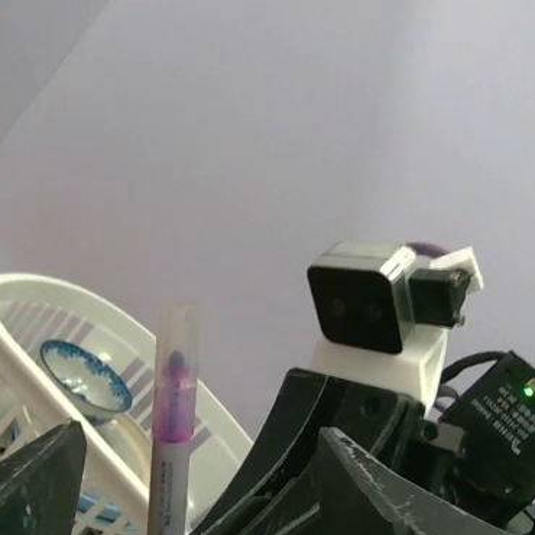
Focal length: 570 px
Tell me the along-axis distance from the gripper's tips to the pen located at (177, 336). 2.6 centimeters
How far should the hand move laterally to line up with the pen? Left: 0.6 centimeters
